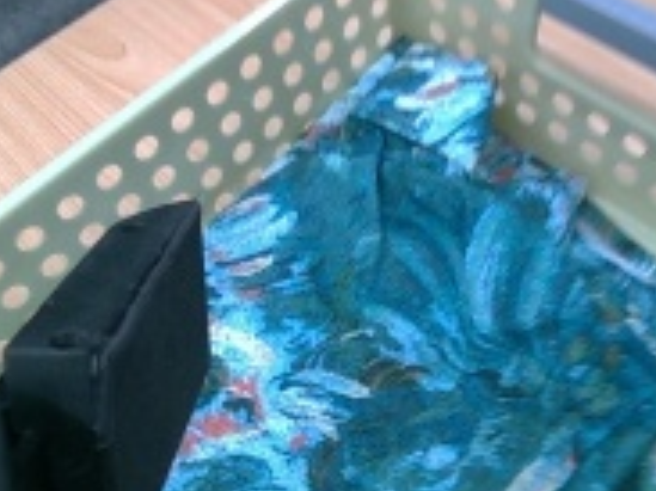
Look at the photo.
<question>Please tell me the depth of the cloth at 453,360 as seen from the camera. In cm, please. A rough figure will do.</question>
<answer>~25 centimeters.</answer>
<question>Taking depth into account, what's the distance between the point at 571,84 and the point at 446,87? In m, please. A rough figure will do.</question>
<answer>~0.04 meters.</answer>
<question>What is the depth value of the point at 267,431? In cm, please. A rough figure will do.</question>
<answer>~25 centimeters.</answer>
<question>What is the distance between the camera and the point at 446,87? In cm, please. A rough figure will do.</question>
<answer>~27 centimeters.</answer>
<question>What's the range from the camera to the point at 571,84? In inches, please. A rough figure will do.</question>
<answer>~10 inches.</answer>
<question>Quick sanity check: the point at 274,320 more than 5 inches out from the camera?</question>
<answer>Yep.</answer>
